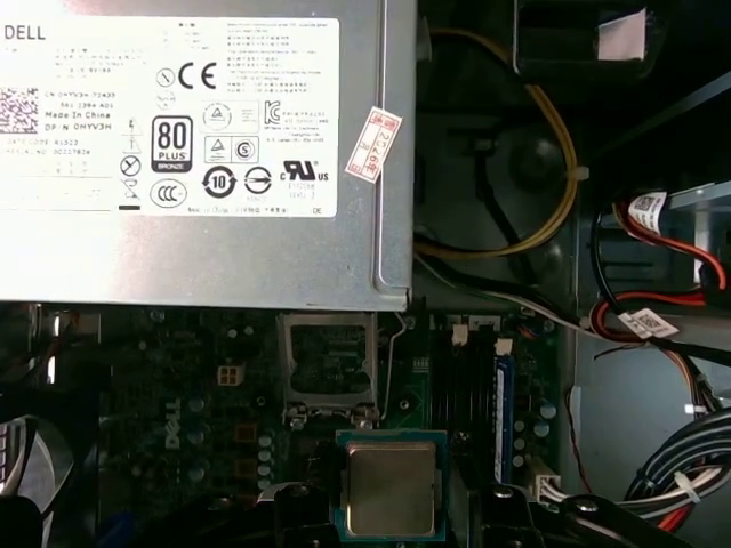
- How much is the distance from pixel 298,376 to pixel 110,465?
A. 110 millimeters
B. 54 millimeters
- A. 110 millimeters
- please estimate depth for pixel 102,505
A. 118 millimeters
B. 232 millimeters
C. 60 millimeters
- B. 232 millimeters
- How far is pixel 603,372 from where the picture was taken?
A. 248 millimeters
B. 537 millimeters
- A. 248 millimeters
